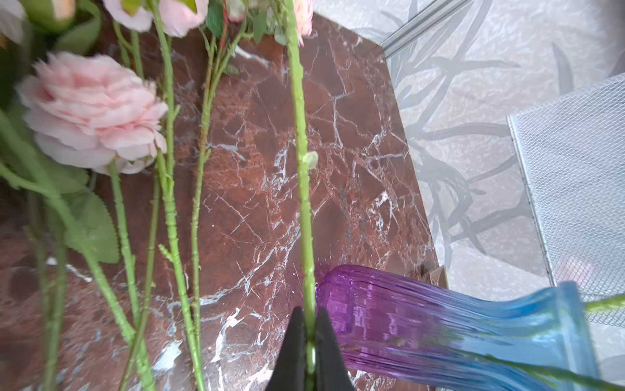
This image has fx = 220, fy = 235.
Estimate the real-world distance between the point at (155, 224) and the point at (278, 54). Estimated: 25.7 centimeters.
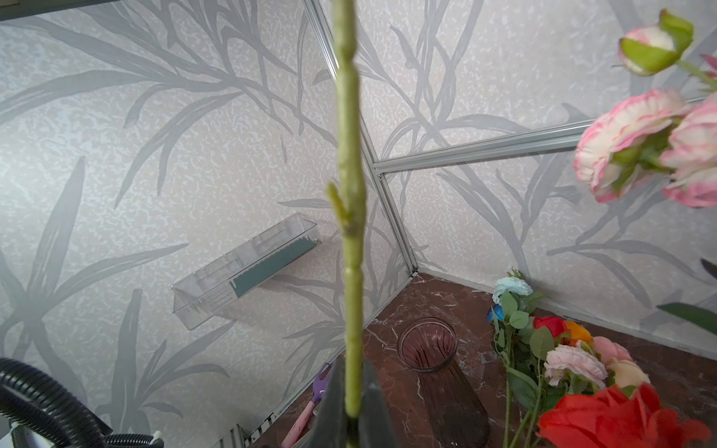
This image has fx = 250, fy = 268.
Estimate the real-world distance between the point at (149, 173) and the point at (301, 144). Estimated: 36.8 centimeters.
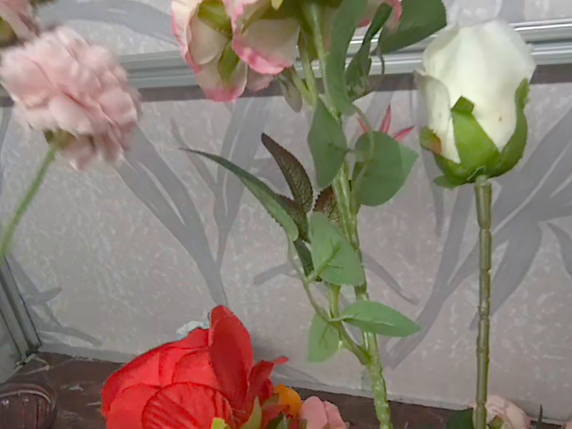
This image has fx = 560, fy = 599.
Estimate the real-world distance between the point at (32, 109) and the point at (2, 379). Estimated: 77.4 centimeters.
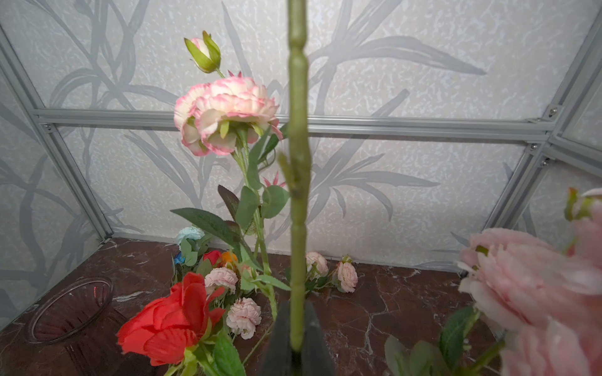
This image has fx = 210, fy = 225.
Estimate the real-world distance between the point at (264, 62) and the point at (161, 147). Estimated: 36.5 centimeters.
